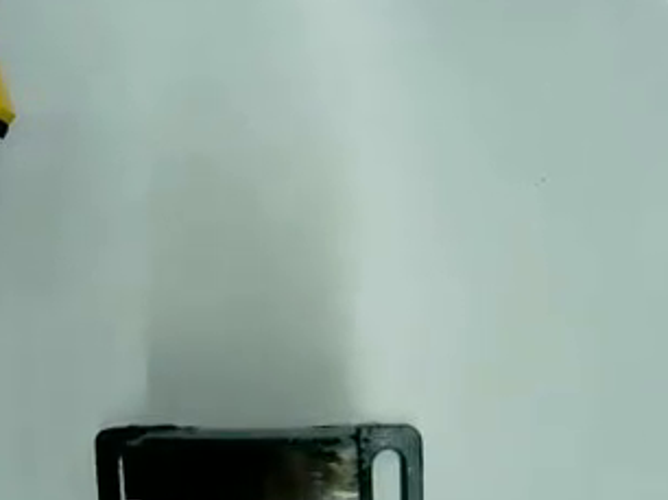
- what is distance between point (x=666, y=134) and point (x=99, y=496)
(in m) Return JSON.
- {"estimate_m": 0.373}
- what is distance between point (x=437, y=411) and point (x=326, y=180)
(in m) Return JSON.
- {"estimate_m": 0.112}
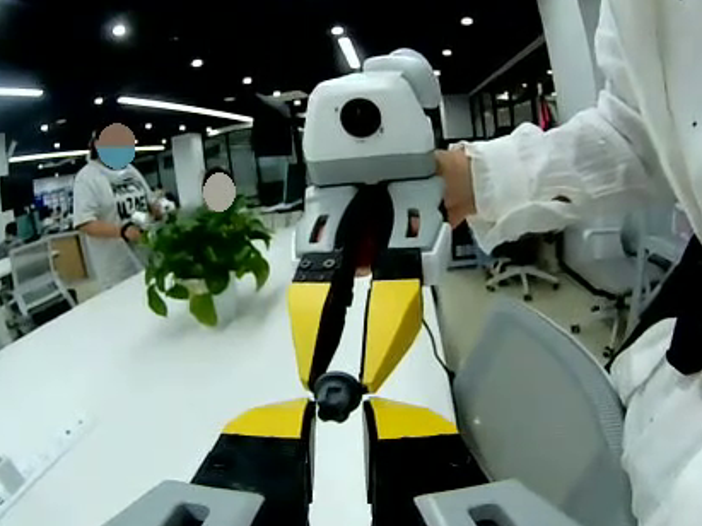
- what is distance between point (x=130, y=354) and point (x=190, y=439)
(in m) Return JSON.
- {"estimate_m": 0.380}
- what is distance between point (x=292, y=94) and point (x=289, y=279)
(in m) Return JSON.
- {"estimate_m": 5.228}
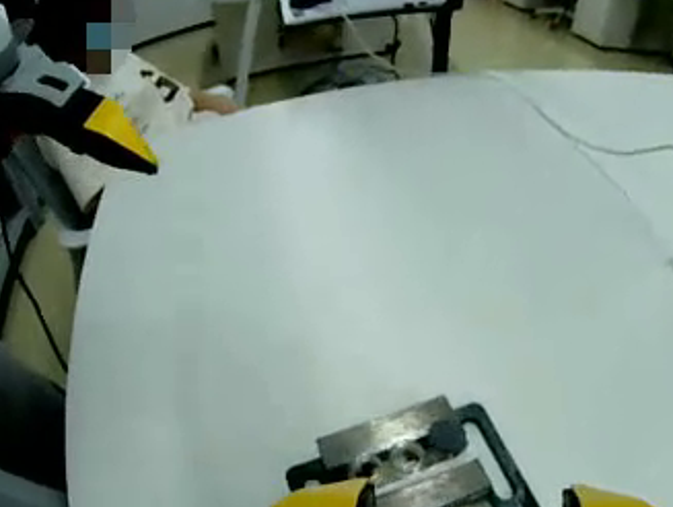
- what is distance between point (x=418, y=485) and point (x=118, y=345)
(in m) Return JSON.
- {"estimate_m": 0.272}
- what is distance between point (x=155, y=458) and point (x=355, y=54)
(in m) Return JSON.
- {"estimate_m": 2.833}
